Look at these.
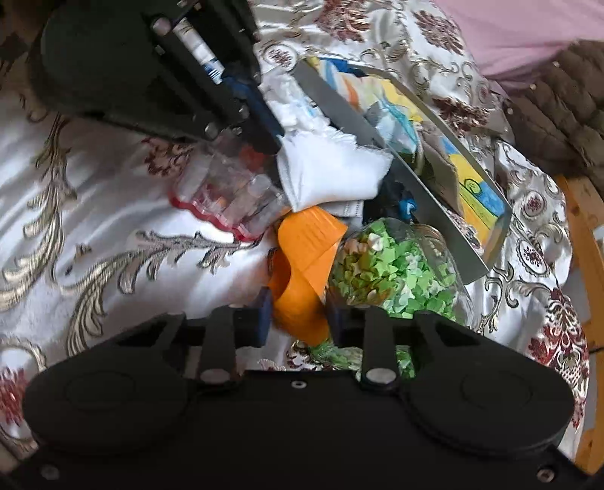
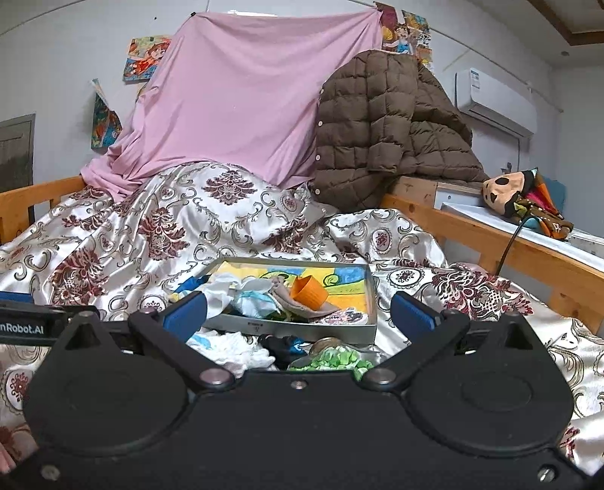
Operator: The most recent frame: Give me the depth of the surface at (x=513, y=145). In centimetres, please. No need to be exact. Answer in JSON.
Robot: {"estimate_cm": 165}
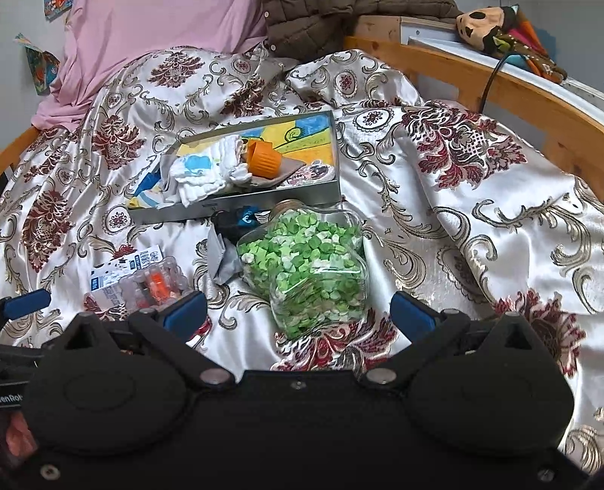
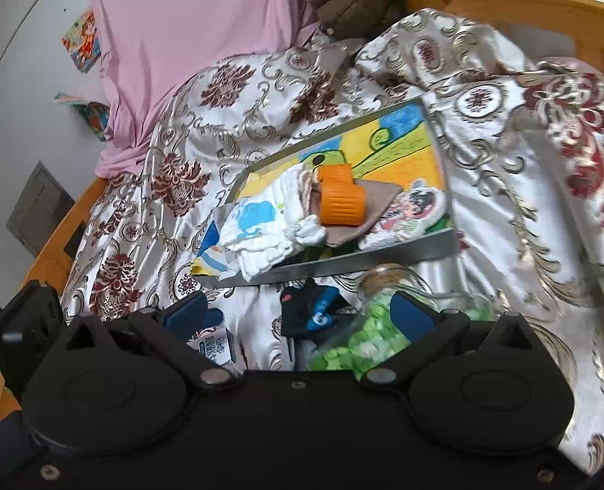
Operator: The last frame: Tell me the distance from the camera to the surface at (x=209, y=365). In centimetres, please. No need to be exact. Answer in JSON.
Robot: {"estimate_cm": 6}
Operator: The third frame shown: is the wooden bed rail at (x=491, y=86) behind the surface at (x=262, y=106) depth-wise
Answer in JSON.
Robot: {"estimate": false}
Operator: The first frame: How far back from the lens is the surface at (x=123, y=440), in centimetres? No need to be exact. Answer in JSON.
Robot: {"estimate_cm": 3}
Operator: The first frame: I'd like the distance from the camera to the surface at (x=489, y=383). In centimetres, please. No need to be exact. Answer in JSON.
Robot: {"estimate_cm": 5}
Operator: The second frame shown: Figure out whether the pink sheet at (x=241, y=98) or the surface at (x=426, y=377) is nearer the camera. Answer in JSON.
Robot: {"estimate": "surface at (x=426, y=377)"}
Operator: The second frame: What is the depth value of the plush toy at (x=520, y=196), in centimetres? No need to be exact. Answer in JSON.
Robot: {"estimate_cm": 57}
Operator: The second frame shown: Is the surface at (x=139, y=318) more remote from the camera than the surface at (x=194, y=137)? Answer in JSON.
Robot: {"estimate": false}
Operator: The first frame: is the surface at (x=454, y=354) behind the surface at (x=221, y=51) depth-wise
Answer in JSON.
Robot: {"estimate": false}
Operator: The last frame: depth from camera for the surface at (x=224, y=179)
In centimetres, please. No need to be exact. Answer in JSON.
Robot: {"estimate_cm": 51}
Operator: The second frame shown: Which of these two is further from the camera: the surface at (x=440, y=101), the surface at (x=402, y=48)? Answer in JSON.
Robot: {"estimate": "surface at (x=402, y=48)"}
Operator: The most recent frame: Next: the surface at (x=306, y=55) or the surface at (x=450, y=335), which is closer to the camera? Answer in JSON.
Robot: {"estimate": "surface at (x=450, y=335)"}
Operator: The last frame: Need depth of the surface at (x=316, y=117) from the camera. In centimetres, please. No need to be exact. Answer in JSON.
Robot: {"estimate_cm": 49}
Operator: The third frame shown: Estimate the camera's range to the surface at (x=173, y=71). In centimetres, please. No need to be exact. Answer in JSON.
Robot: {"estimate_cm": 63}
